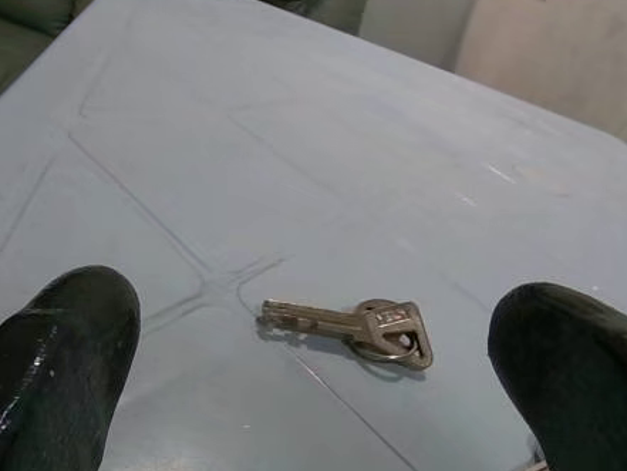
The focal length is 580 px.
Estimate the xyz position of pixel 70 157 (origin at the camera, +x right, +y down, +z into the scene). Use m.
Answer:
(-0.097, -0.032, 0.227)

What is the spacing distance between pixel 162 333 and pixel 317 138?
22.7 centimetres

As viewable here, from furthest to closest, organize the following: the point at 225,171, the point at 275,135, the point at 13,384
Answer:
the point at 275,135 → the point at 225,171 → the point at 13,384

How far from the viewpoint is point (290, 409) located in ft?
0.522

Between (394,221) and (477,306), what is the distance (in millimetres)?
67

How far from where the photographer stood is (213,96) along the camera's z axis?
14.17 inches

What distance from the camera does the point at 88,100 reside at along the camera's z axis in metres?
0.281

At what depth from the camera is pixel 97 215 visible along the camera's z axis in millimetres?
200

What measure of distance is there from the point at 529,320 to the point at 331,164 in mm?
251

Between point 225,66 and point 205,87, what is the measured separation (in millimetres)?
68

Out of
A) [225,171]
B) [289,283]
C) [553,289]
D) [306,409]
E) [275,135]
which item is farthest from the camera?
[275,135]

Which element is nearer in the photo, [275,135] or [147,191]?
[147,191]

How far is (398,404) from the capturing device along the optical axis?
0.585 ft

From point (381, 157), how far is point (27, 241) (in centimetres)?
25.5

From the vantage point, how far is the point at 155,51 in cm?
39.3

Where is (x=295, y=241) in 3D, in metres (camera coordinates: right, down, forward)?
(-0.007, 0.002, 0.241)

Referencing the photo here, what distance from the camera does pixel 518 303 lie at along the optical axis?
0.097 meters

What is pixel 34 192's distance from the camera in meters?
0.196

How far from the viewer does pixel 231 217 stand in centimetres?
23.7

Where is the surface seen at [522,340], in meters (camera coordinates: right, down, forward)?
(0.034, 0.017, 0.096)

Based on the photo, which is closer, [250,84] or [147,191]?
[147,191]

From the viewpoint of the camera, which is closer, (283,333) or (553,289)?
(553,289)

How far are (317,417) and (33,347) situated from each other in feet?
0.349
